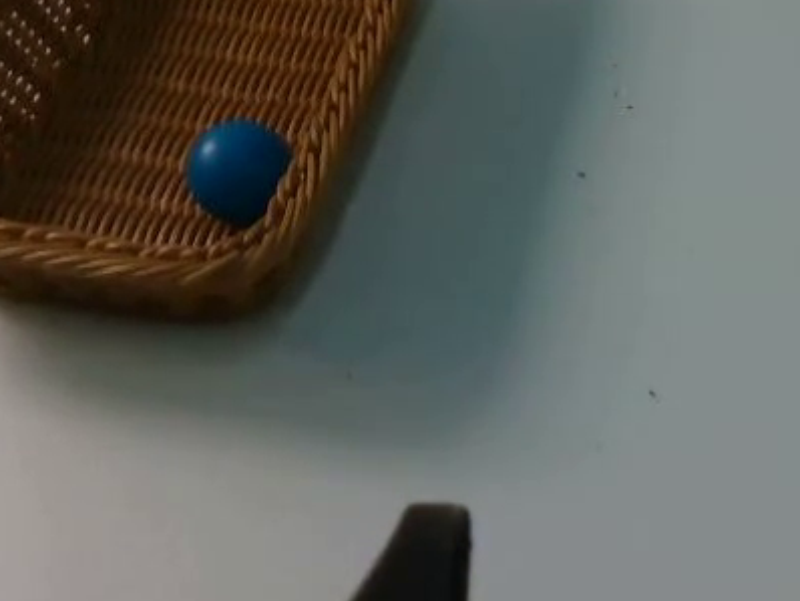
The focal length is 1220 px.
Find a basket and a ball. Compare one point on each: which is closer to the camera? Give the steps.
Basket: at (159, 49), depth ≈ 59.5 cm
Ball: at (238, 169), depth ≈ 48.7 cm
Depths: 48.7 < 59.5
Closer to the camera: ball
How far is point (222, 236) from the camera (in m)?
0.508
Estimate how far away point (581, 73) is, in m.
0.575
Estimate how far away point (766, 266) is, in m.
0.486
